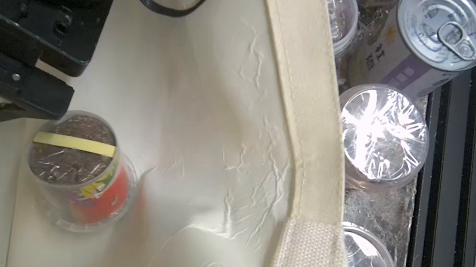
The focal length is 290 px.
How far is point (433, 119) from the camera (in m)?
0.291
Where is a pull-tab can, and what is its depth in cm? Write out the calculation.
Position in the image: (431, 42)
Opposite edges: (387, 17), (457, 75)
Span in the image = √((457 - 387)² + (75 - 17)²) = 91 px
True span ≈ 6.4 cm
Depth = focal length · true span / span in the image = 290 · 6.4 / 91 = 20.4 cm
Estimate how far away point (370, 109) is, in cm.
21.8
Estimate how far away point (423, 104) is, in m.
0.292
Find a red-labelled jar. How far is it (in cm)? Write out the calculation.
Position in the image: (81, 168)
Opposite edges: (39, 190), (122, 152)
Span in the image = √((122 - 39)² + (190 - 152)²) = 91 px
True span ≈ 6.0 cm
Depth = focal length · true span / span in the image = 290 · 6.0 / 91 = 19.1 cm
